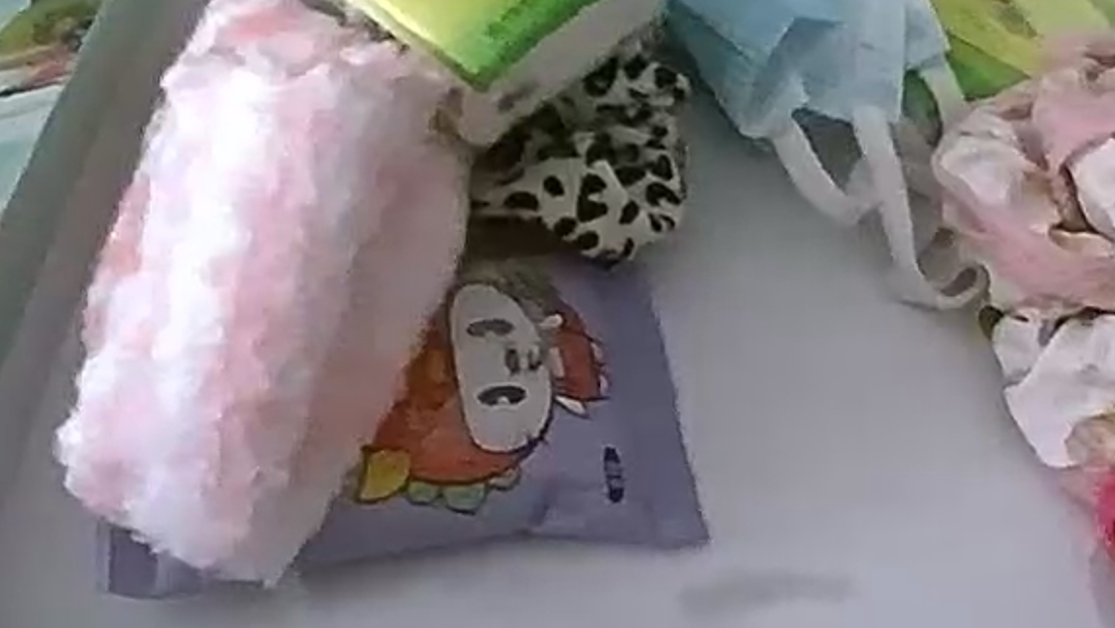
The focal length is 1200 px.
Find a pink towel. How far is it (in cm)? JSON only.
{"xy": [291, 223], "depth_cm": 14.8}
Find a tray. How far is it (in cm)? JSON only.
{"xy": [897, 619], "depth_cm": 20.0}
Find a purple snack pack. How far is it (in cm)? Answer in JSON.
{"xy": [529, 416], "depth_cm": 19.7}
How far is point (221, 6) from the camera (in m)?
0.192
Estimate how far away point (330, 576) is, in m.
0.202
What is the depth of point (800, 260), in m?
0.237
